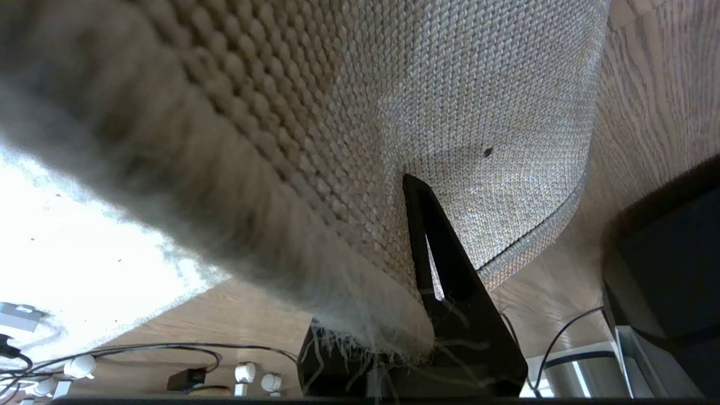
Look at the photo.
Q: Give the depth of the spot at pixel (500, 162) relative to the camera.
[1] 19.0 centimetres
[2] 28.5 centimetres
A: 1
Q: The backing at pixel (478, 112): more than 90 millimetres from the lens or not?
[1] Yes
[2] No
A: 1
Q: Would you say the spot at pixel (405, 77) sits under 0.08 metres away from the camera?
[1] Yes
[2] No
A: 2
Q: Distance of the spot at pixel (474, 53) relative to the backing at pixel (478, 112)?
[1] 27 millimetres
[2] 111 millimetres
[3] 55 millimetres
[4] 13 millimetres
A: 1
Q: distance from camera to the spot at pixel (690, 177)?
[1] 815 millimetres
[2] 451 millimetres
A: 2
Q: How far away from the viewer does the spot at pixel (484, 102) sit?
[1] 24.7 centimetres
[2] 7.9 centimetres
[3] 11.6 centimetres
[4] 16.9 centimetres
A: 4
